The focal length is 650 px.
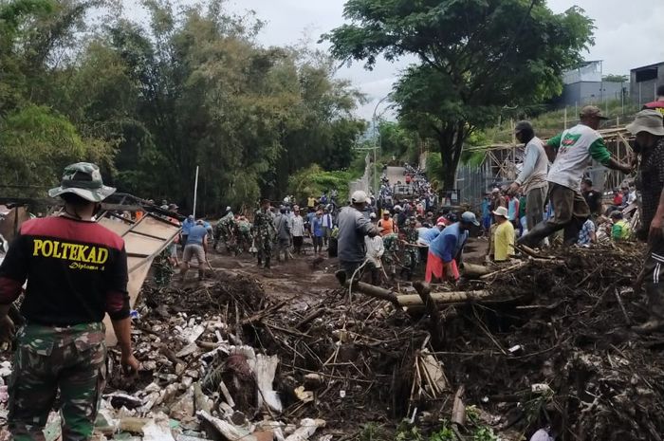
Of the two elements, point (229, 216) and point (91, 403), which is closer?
point (91, 403)

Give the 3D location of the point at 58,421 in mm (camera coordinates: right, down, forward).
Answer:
(-1935, 1422, 4578)

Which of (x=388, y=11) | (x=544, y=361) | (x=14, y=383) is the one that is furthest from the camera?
(x=388, y=11)

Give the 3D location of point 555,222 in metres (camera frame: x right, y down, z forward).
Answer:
(2.17, 0.02, 6.29)

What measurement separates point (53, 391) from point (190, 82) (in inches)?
999

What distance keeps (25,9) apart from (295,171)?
78.5 feet

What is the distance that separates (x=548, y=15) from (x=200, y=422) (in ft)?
74.5

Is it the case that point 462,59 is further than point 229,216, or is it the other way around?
point 462,59

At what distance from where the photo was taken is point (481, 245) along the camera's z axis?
19172mm

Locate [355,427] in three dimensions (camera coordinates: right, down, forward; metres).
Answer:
(0.19, 1.72, 5.38)

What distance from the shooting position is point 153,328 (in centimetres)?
771

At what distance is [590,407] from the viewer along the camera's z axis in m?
4.06

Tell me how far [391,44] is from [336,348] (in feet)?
69.9

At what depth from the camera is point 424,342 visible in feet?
18.1

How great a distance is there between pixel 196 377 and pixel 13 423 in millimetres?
3119

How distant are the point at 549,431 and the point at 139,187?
28.9 m

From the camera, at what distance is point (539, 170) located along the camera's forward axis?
683 cm

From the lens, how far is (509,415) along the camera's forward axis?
15.6 ft

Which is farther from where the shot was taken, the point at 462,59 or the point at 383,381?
the point at 462,59

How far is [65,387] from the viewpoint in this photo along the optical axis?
3.28 m

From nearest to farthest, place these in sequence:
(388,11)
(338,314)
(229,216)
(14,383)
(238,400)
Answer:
(14,383)
(238,400)
(338,314)
(229,216)
(388,11)

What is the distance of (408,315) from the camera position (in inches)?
244

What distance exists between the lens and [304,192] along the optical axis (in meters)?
35.2
